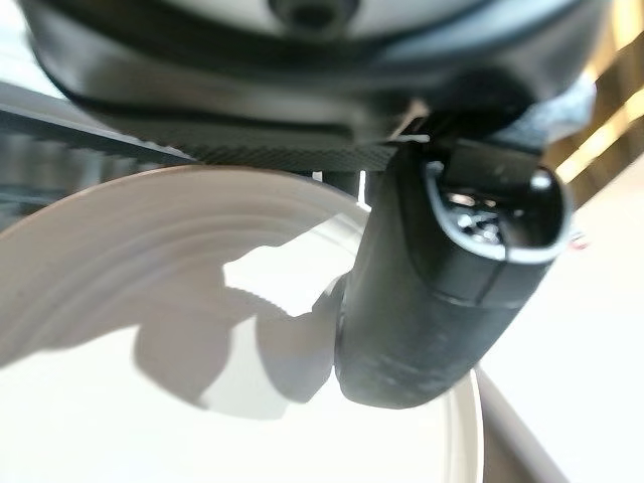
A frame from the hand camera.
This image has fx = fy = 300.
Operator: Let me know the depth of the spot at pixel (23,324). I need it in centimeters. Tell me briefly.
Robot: Relative to the camera, the spot at pixel (23,324) sits at a depth of 9.1 centimeters.
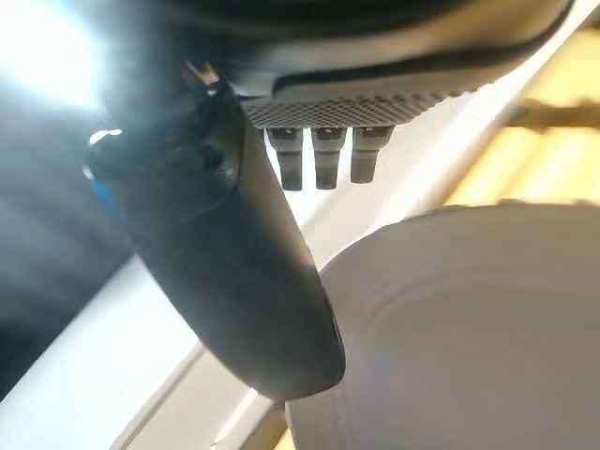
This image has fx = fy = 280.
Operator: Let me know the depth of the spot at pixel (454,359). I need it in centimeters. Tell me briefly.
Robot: Relative to the camera, the spot at pixel (454,359) sits at a depth of 16.3 centimeters.
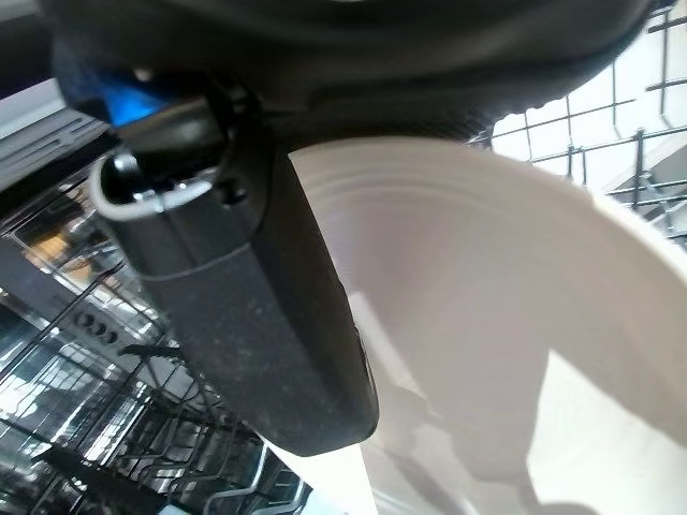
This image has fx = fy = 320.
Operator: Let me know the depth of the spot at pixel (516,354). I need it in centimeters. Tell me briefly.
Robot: Relative to the camera, the spot at pixel (516,354) sits at a depth of 13.6 centimeters.
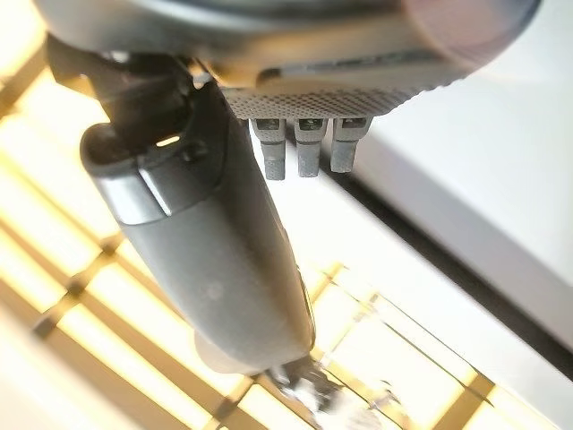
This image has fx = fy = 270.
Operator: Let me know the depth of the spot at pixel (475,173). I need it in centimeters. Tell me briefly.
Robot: Relative to the camera, the spot at pixel (475,173) sits at a depth of 27.7 centimeters.
